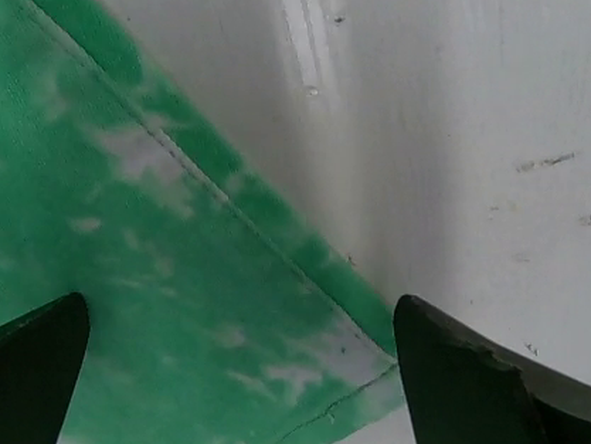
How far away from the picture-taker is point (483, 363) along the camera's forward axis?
98 mm

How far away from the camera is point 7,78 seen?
0.113 meters

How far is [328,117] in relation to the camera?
0.425 feet

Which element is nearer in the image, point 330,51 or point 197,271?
point 330,51

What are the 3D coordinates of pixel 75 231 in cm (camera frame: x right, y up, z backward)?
(-5.4, -0.2, -13.3)

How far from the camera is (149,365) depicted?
15.6 cm

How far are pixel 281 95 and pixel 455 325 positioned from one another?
6.4 centimetres

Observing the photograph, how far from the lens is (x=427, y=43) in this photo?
12.5 cm

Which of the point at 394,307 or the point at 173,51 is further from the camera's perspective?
the point at 394,307

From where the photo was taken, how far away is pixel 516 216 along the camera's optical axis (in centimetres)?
15.0

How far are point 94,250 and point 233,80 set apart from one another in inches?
2.15

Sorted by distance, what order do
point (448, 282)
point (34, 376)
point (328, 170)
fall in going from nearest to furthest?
point (34, 376)
point (328, 170)
point (448, 282)

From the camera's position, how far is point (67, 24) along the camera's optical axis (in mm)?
111

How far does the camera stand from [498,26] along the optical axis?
12.6 cm

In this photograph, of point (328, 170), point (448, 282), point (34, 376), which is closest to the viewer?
point (34, 376)

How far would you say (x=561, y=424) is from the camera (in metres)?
0.071

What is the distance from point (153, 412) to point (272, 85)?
104 millimetres

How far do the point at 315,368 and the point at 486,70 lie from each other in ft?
0.307

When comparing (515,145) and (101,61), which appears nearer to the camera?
(101,61)

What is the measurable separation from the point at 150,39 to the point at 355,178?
0.187 ft

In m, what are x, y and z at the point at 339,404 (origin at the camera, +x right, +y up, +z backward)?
(0.014, -0.058, -0.174)

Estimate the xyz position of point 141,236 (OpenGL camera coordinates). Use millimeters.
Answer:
(-39, -4, -136)
